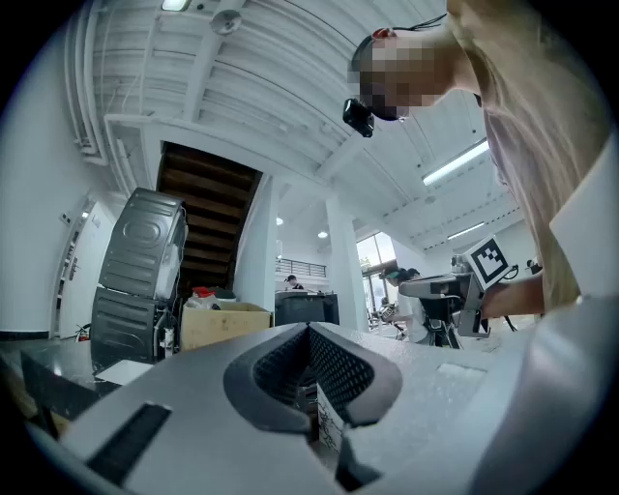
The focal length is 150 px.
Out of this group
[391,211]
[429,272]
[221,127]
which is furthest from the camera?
[429,272]

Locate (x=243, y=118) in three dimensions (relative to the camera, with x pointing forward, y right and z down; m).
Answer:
(1.200, -0.717, -1.405)

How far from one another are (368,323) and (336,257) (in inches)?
33.29

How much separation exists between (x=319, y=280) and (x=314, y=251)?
4.767 feet

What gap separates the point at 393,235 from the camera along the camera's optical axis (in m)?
3.212

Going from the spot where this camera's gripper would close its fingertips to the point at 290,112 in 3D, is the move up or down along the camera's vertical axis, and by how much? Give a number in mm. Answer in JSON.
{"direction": "up", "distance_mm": 1480}

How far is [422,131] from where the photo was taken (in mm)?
1280

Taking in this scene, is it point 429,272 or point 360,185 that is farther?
point 429,272

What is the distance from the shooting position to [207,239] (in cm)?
201.0

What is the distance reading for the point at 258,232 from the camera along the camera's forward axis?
65.23 inches

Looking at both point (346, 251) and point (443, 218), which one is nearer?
point (346, 251)

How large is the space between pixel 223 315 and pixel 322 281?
6187 millimetres

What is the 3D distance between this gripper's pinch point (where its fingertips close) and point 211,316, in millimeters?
867

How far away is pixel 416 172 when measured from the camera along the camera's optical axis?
1876mm

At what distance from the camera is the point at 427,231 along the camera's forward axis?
11.857 ft

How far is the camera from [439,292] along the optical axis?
0.624 feet

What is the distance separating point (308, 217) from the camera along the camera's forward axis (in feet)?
15.882

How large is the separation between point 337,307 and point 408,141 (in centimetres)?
239.6

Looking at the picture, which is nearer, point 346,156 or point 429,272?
point 346,156

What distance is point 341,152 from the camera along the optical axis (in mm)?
1582

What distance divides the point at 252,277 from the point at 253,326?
79.5 cm

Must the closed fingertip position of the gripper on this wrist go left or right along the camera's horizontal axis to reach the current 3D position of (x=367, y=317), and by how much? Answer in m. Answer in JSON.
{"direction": "right", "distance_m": 0.623}

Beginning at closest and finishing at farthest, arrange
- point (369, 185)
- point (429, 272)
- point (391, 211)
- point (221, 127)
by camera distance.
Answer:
point (221, 127) → point (369, 185) → point (391, 211) → point (429, 272)

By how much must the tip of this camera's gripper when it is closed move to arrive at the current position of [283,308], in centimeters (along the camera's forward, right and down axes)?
(127.3, -26.2, 56.0)

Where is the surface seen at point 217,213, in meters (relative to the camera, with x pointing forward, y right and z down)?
(1.907, -1.348, -0.503)

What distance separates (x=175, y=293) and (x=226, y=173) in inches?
58.87

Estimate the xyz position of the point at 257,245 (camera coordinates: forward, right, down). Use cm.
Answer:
(158.2, -57.6, -2.7)
